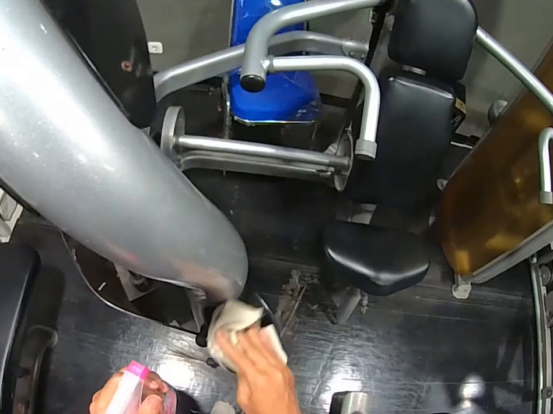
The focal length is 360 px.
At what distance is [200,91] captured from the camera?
189.3 cm

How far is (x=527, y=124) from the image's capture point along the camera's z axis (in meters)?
1.355

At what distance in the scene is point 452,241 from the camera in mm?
1688

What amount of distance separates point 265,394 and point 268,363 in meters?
0.046

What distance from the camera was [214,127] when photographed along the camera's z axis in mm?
1795

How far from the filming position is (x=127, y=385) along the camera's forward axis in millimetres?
270

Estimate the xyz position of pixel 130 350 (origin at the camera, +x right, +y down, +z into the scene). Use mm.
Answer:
(-585, 593, 1292)

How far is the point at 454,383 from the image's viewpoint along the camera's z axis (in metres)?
1.462

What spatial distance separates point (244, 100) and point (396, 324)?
46.77 inches

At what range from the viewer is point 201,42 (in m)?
1.716

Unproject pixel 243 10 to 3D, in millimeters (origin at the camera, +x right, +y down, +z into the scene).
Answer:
(-109, -880, 1424)

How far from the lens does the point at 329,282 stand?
166.3 cm

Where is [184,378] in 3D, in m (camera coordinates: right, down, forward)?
(-0.345, 0.678, 1.265)

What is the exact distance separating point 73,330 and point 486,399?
202.9cm

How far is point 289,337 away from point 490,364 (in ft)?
3.730

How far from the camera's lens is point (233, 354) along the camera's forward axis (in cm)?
41.6
